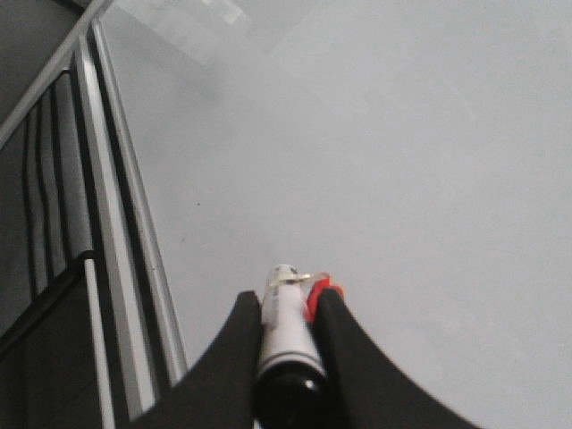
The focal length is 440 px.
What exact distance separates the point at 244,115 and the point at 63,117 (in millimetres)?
385

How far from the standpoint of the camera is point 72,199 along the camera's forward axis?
549mm

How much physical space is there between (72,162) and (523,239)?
0.547 m

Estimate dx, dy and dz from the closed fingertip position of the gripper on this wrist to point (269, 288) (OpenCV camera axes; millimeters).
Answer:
(-7, -7, 12)

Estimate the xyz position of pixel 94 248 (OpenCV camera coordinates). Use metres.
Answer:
(-0.220, 0.049, 0.495)

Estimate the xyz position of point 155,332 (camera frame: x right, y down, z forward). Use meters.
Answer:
(-0.115, 0.109, 0.378)

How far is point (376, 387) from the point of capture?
7.0 cm

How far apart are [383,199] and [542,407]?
5.47 inches

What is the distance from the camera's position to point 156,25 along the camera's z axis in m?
0.572

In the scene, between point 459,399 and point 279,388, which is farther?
point 459,399

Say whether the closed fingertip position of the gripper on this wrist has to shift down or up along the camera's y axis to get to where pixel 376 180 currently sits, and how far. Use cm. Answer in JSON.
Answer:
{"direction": "up", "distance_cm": 4.8}

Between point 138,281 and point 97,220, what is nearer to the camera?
point 138,281

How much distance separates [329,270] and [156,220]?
0.211 m

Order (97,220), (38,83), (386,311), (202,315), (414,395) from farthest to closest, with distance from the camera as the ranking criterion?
1. (38,83)
2. (97,220)
3. (202,315)
4. (386,311)
5. (414,395)

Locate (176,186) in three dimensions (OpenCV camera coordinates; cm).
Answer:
(-11.1, -1.9, 43.1)

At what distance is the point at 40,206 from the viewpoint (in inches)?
23.46

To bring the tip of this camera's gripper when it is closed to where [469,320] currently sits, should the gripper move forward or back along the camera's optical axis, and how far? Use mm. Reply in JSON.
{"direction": "forward", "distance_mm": 117}

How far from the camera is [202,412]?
0.064 m

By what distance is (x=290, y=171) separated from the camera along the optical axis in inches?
13.57

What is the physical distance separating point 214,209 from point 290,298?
0.910ft

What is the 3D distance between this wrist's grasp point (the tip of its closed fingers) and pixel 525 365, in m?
0.156

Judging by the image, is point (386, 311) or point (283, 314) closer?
point (283, 314)

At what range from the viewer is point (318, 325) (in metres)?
0.096

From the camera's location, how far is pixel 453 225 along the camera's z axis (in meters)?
0.254

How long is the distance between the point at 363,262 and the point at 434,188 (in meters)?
0.064

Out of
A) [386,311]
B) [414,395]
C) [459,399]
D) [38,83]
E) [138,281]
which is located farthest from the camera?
[38,83]

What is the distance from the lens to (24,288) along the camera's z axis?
0.545 metres
